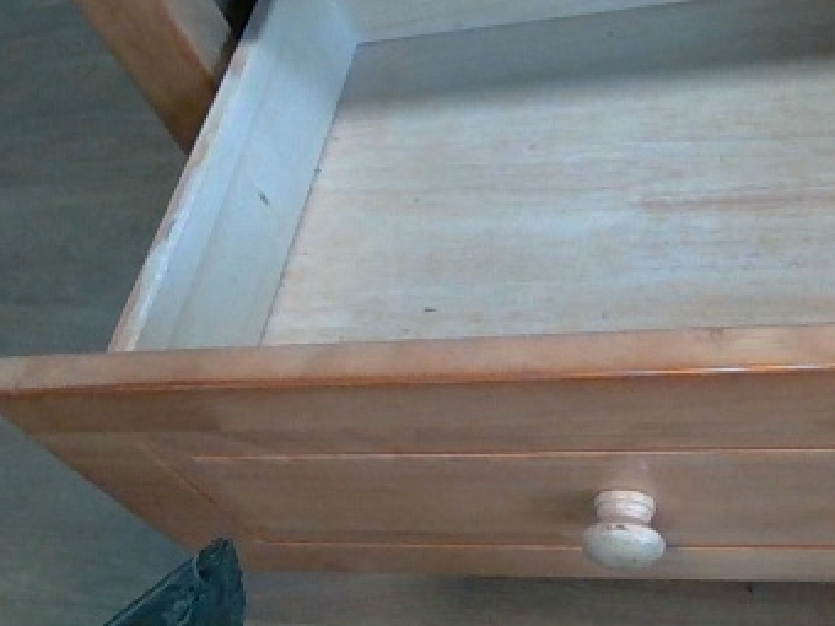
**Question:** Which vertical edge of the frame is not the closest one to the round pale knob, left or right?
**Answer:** left

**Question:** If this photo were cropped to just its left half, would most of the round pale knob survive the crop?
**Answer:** no

